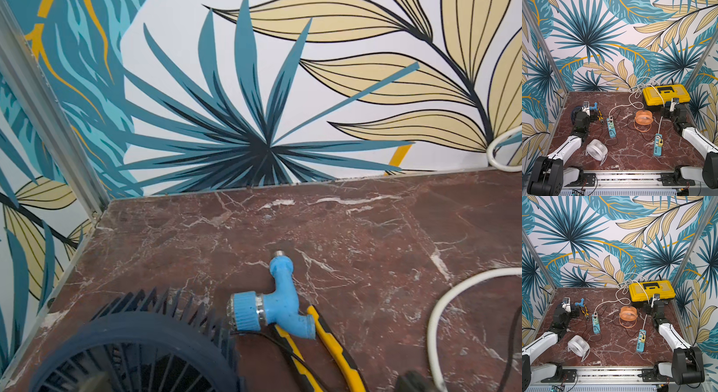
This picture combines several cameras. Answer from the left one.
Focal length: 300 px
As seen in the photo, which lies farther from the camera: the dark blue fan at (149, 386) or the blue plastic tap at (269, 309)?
blue plastic tap
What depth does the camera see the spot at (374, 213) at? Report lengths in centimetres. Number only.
41.5
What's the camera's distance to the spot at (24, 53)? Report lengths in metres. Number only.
0.390
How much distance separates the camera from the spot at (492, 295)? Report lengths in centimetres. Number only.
31.0
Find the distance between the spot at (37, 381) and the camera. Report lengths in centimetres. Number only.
15.7
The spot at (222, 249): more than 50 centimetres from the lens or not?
nope
